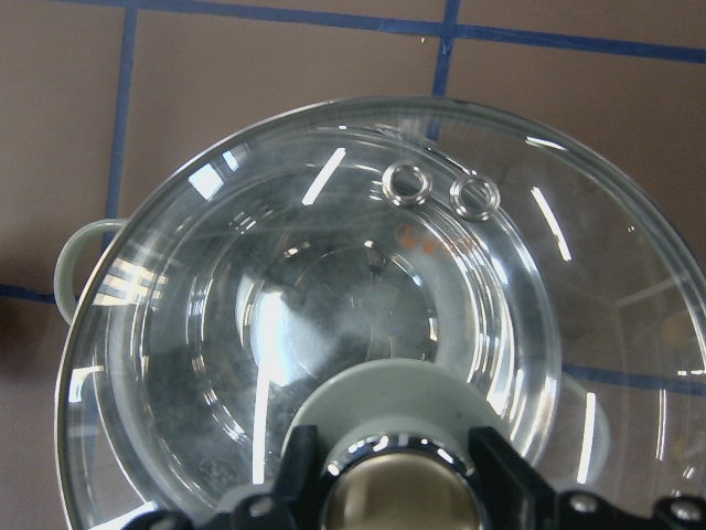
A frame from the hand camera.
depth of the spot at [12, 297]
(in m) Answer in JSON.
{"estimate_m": 0.410}
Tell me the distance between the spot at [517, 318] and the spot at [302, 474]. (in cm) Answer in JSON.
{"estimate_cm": 14.2}
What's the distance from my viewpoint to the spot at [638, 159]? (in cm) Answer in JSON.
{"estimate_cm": 36.5}
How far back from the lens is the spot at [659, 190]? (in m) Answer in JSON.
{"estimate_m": 0.364}
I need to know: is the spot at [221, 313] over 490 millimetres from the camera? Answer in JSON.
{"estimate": false}
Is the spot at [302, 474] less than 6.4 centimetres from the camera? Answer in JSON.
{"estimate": false}
